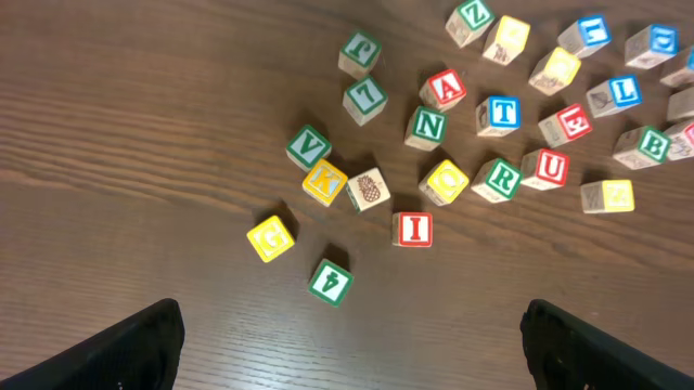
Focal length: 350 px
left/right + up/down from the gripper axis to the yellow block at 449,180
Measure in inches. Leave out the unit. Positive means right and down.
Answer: [3.6, 2.2]
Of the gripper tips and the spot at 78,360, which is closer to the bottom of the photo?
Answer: the spot at 78,360
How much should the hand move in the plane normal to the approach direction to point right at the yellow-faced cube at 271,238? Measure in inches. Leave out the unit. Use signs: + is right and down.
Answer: [-2.6, 3.6]
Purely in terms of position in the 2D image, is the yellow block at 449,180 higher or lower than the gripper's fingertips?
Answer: higher
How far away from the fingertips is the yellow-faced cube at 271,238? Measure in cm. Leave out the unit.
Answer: 21.4
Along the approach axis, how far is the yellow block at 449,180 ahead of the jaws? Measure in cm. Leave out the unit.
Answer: 22.3
